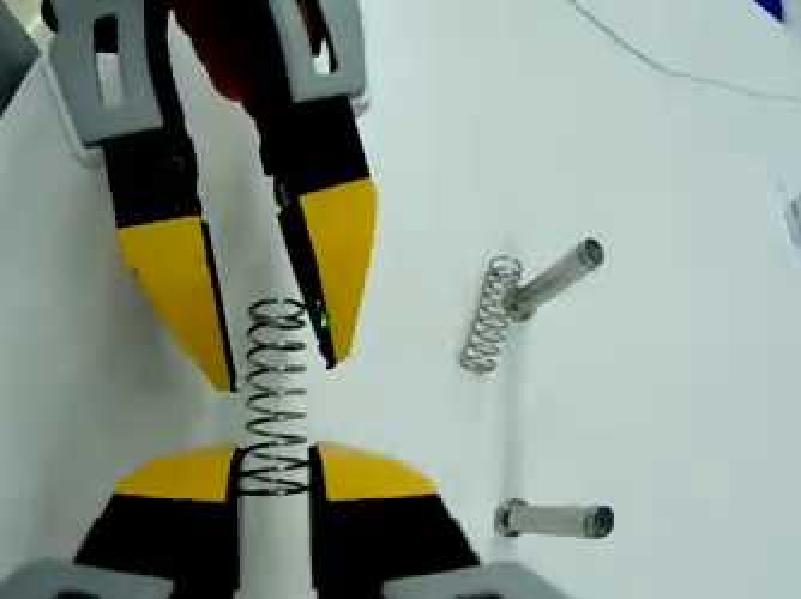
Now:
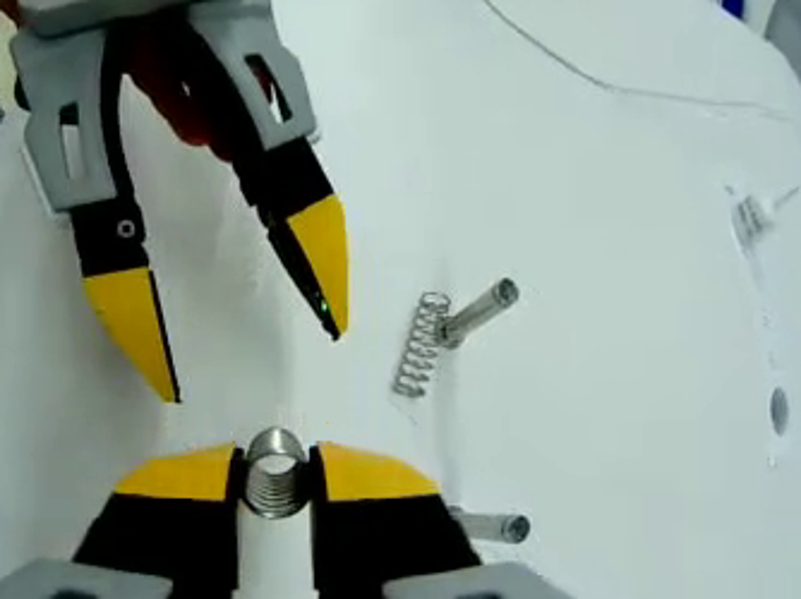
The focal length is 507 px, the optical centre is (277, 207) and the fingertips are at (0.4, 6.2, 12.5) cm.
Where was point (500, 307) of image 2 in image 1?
[579, 273]
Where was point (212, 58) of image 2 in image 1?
out of view
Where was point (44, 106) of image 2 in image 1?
[75, 23]
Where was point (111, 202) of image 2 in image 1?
[155, 133]
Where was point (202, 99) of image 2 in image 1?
[242, 44]
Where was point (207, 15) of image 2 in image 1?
out of view
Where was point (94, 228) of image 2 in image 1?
[132, 168]
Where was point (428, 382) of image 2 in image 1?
[498, 356]
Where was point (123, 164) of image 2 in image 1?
[171, 87]
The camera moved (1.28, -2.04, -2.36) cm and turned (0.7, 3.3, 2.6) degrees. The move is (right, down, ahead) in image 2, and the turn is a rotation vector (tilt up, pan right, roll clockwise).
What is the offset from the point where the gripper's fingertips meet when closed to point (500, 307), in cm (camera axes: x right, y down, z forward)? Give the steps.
Same point in image 1: (579, 273)
Lens distortion: too large to triangulate
Estimated depth ≈ 19.0 cm
Right of the camera ≈ 9.1 cm
Down from the camera ≈ 4.1 cm
From the fingertips = (right, down, depth) - fingertips = (9.1, 4.1, 19.0) - (0.4, 6.2, 12.5) = (8.7, -2.1, 6.5) cm
Is that point where the fingertips would close? no
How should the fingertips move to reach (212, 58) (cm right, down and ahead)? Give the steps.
Same point in image 1: out of view, so can't triangulate
Estimated depth ≈ 16.4 cm
Right of the camera ≈ -2.2 cm
Down from the camera ≈ -5.0 cm
From the fingertips = (right, down, depth) - fingertips = (-2.2, -5.0, 16.4) - (0.4, 6.2, 12.5) = (-2.6, -11.2, 3.9) cm
Is that point where the fingertips would close? no
